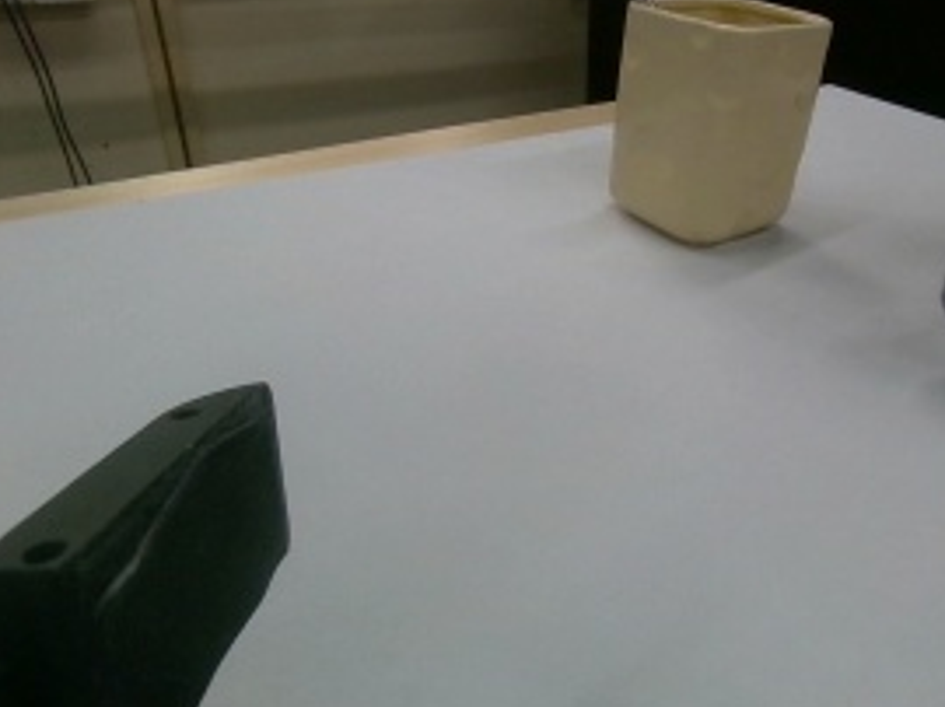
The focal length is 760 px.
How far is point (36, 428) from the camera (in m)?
0.25
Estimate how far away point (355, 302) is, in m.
0.33
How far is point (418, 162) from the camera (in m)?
0.48
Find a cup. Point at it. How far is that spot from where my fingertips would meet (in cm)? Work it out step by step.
Where the fingertips would meet: at (618, 415), depth ≈ 11.4 cm
Cup: at (719, 110), depth ≈ 35.2 cm
Ahead = object depth - fingertip depth = 35.2 - 11.4 = 23.8 cm
Right of the fingertips ≈ 6.7 cm
Down from the fingertips ≈ -12.6 cm
Distance = √(ahead² + right² + down²) = √(23.8² + 6.7² + (-12.6)²) = 27.8 cm
